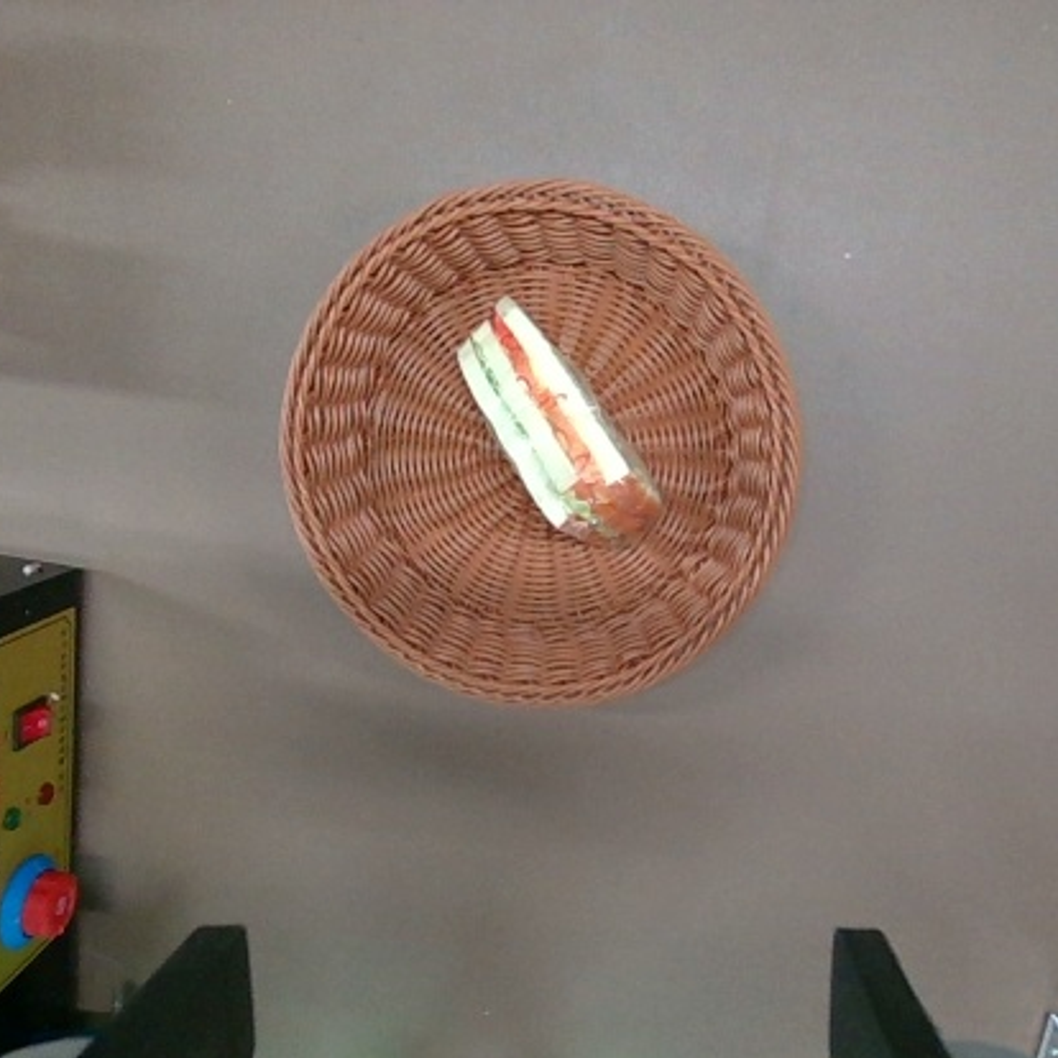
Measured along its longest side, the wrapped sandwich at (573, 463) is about 5.7 inches.
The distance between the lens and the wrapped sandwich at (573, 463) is 19.3 inches.
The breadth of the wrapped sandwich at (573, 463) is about 2.0 inches.
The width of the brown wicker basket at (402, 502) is 11.4 inches.
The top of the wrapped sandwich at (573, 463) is 5.1 inches above the table.
